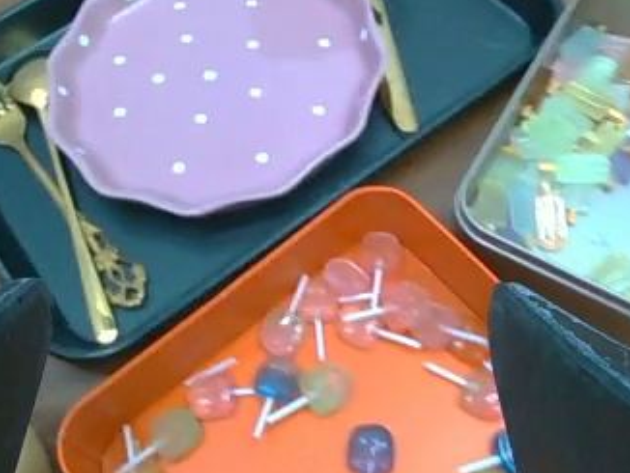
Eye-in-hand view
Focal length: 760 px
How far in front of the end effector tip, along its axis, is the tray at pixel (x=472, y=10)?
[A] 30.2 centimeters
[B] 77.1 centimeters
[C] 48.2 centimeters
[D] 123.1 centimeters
[A]
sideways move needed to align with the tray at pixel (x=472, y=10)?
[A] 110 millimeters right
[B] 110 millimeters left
[A]
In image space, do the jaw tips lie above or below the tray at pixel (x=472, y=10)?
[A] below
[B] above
[A]
